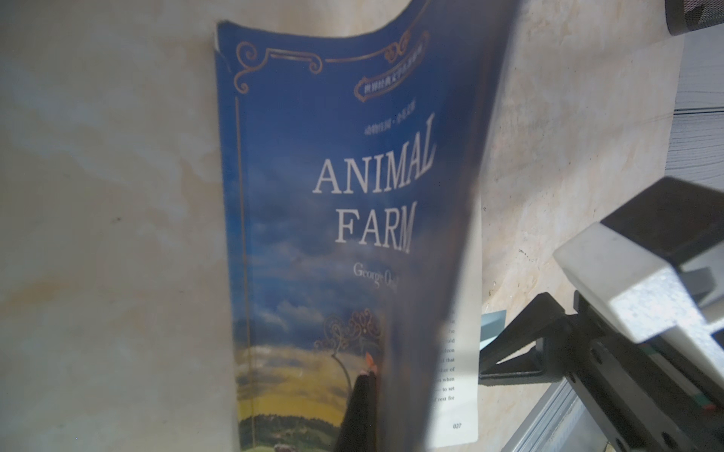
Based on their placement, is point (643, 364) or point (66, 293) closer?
point (66, 293)

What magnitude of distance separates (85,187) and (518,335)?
0.214 meters

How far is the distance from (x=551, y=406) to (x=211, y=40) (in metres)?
0.504

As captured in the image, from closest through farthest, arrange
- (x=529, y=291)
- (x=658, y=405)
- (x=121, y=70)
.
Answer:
(x=121, y=70) → (x=658, y=405) → (x=529, y=291)

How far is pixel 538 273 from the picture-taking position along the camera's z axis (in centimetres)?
27.1

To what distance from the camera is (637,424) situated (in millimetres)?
125

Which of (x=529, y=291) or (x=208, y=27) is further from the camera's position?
(x=529, y=291)

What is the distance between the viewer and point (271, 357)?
0.126 metres

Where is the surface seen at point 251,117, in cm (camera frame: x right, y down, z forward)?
(-4.8, -4.4, 10.6)

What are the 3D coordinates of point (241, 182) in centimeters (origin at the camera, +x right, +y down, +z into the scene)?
(-5.2, -1.9, 10.7)

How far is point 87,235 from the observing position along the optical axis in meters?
0.084

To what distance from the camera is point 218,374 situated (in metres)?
0.115

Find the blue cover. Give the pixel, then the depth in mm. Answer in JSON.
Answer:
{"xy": [313, 196], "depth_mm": 121}

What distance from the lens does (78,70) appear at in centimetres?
7.7

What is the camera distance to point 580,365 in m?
0.157

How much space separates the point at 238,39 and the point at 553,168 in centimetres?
28.6

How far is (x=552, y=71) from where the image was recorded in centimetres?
22.6

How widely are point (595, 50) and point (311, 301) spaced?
370 mm
